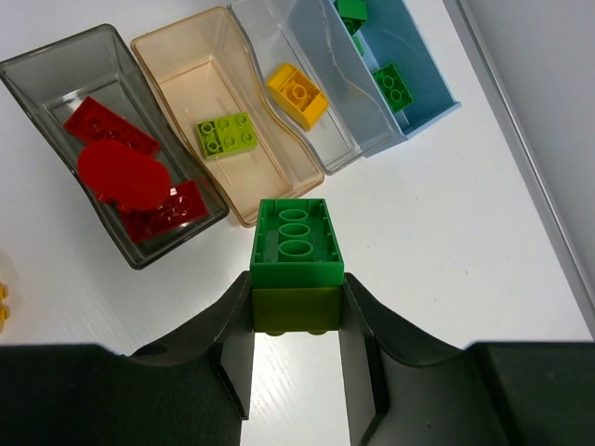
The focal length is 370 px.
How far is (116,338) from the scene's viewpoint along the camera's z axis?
0.30m

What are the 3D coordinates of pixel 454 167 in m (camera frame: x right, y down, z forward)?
(0.177, -0.071, 0.431)

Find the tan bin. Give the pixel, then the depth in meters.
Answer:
(180,58), 0.314 meters

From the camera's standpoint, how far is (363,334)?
0.09 meters

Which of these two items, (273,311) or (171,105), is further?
(171,105)

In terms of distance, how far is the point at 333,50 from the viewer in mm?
334

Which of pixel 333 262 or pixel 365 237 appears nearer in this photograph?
pixel 333 262

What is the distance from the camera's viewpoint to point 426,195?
415mm

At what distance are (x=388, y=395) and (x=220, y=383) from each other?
34 mm

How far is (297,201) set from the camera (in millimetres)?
175

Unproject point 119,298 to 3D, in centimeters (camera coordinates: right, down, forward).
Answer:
(-15.5, 6.0, 30.4)

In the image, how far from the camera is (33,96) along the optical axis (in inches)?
10.61

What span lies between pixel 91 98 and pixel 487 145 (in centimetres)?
43.2

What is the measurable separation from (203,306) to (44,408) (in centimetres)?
30.9

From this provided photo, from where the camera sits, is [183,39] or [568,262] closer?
[183,39]

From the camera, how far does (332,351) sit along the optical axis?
1.198ft

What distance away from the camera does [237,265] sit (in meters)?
0.34

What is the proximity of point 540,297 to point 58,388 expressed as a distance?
54.7cm
